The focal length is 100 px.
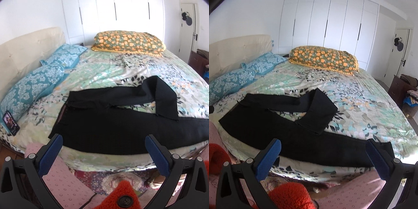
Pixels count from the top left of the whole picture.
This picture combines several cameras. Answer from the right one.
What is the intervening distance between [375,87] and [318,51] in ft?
2.820

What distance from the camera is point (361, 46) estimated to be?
6.393 feet

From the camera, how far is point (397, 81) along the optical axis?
147.3cm

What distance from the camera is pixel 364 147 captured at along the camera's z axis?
1.171 ft

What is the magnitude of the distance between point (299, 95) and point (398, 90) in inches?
76.75

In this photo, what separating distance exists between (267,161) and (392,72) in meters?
3.397

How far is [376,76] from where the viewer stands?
273.9 centimetres

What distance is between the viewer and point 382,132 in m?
0.443

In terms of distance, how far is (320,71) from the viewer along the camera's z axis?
1218mm

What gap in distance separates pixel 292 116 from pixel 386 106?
0.740 m

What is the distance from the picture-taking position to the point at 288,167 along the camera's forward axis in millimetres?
301

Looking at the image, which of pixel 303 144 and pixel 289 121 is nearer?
pixel 303 144

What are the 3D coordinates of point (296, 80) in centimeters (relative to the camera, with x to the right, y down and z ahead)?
(-16.6, -23.4, 93.0)

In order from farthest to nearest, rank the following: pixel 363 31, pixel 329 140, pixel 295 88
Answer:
pixel 363 31, pixel 295 88, pixel 329 140

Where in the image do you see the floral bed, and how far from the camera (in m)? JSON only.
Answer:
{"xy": [369, 103], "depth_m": 0.687}

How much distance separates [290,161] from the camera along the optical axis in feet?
1.026

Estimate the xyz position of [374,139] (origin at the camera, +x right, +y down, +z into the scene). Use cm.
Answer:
(30.3, 17.4, 40.0)

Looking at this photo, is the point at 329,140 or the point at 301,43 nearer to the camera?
the point at 329,140
